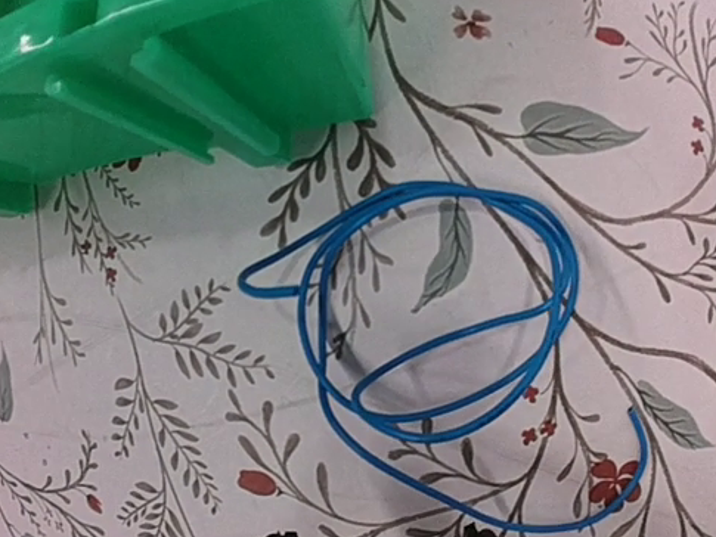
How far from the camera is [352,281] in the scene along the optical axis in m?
0.12

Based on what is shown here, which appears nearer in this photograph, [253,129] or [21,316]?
[253,129]

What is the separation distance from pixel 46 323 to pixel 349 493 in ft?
0.35

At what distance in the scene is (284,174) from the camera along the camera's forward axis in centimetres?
12.6

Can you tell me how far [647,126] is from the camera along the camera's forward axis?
0.364 ft

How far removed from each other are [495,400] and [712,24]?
12.4 cm

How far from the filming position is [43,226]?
0.14 meters

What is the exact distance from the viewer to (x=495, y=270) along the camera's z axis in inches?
4.58

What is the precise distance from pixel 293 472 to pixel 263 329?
0.04 m

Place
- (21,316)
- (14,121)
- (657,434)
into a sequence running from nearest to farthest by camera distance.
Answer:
(14,121)
(657,434)
(21,316)

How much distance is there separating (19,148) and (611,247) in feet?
0.47

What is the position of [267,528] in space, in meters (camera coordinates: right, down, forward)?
(-0.025, 0.070, 0.123)

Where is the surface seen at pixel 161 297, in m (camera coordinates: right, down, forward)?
(-0.054, 0.007, 0.131)

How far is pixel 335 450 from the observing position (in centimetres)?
12.1

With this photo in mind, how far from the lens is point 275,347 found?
0.12 metres

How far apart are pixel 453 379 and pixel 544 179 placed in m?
0.05

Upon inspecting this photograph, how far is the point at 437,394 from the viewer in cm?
11.7

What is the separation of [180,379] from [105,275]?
0.126ft

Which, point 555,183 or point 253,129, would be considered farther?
point 555,183

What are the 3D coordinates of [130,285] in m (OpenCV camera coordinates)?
(-0.064, 0.004, 0.133)

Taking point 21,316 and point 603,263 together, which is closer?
point 603,263

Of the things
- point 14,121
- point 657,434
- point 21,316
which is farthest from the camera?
point 21,316

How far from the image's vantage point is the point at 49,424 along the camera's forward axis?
5.38 inches
